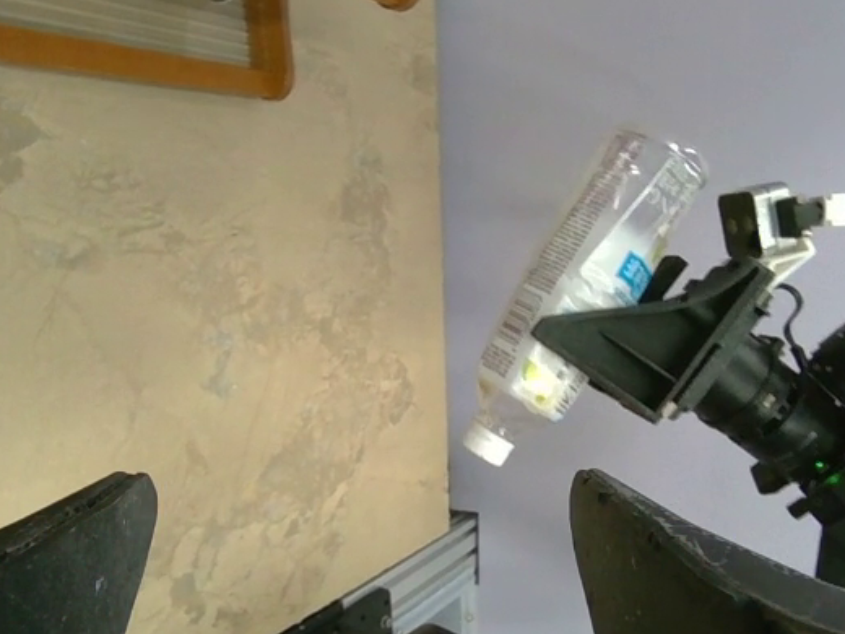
Gripper shoves the cap near (483, 441) sideways, camera view: which way does it go, right or left?
Right.
Seen from the wrist camera, if a straight sideways move brings the gripper against the bottle near (593, 267), which side of the bottle near (593, 267), right or left, gets touched?
Left.
Say the bottle near (593, 267) is blown leftward. Does it drift toward the edge or the middle of the image?
The middle.
